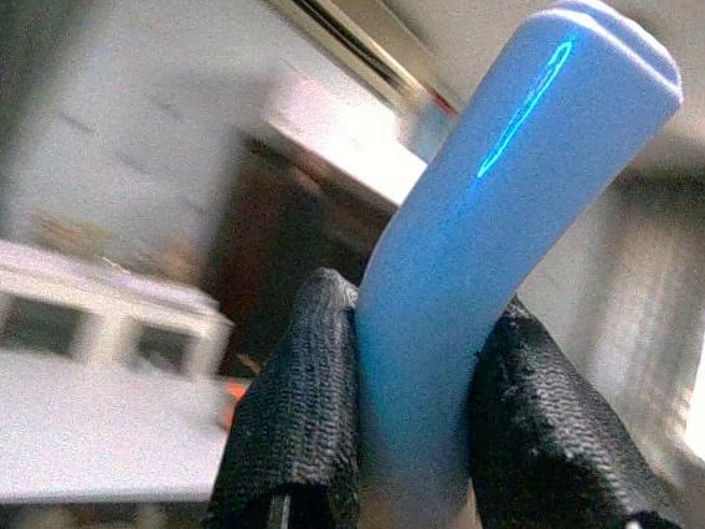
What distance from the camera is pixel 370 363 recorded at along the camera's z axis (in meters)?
0.074

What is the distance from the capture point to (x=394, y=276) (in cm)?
7.3

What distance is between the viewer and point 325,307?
0.078 m

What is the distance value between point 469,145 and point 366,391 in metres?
0.038

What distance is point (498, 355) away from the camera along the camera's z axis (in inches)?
2.78

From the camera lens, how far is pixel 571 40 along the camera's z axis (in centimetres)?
6.5

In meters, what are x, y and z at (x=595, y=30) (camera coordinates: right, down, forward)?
(0.032, -0.031, 0.065)

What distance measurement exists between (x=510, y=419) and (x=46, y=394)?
1.016 meters

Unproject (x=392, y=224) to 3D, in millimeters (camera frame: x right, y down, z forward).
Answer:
(6, -6, 78)

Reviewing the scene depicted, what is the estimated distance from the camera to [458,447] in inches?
2.97

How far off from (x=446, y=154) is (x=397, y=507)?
0.054 m

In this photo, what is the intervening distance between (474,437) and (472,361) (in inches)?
0.43

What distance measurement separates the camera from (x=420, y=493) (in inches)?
3.03

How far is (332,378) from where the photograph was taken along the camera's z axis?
0.210ft

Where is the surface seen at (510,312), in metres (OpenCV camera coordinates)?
(0.024, 0.007, 0.076)

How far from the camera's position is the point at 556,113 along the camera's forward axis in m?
0.066
